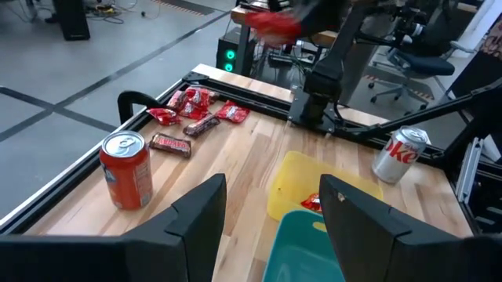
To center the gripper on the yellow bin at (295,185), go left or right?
Right
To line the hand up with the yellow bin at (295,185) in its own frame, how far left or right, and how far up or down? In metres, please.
Right 0.075m / down 0.201m
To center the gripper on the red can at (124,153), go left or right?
Left
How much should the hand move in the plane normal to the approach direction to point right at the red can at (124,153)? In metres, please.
Left 0.186m / down 0.076m
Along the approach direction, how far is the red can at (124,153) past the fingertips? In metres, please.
Around 0.222m
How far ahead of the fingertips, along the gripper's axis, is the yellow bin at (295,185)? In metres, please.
Around 0.359m
